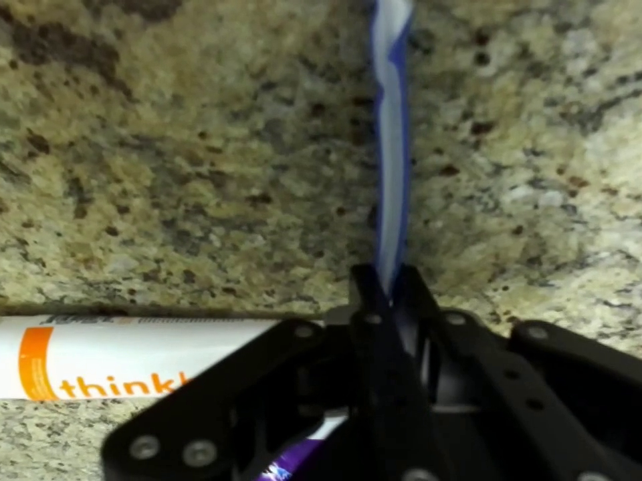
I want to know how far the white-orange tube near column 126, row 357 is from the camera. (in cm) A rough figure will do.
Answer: 19 cm, roughly.
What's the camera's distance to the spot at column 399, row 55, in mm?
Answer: 119 mm from the camera.
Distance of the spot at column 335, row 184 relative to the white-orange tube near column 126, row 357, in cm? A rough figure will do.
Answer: Close to 11 cm.
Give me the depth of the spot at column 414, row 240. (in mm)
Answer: 164 mm or so.
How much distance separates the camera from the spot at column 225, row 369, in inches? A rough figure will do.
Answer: I'd say 4 in.
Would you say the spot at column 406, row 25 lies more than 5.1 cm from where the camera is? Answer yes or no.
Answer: Yes
